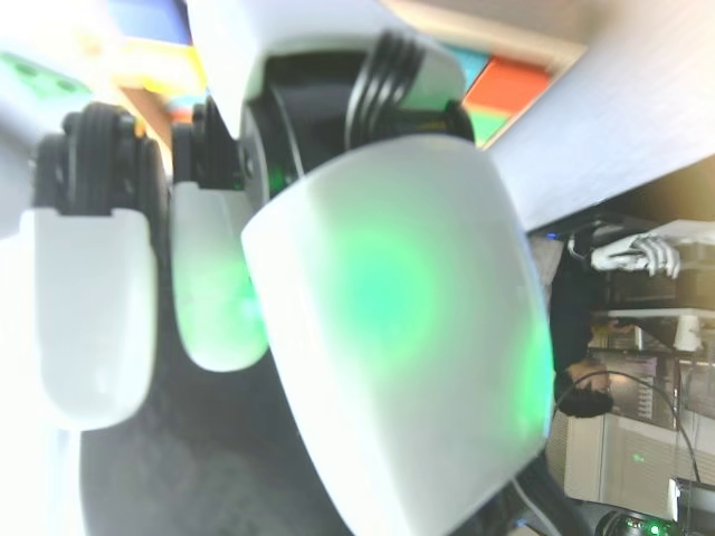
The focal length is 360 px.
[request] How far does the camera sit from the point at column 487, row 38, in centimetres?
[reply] 14.6 cm from the camera.
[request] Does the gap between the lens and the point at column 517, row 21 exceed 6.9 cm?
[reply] Yep.
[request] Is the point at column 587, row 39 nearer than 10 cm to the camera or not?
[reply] Nope.
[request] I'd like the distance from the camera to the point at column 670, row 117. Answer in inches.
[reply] 9.3 in.
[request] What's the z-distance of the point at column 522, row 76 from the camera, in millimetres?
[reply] Somewhere near 159 mm.
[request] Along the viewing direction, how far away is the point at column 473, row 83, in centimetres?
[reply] The camera is 16.7 cm from the point at column 473, row 83.
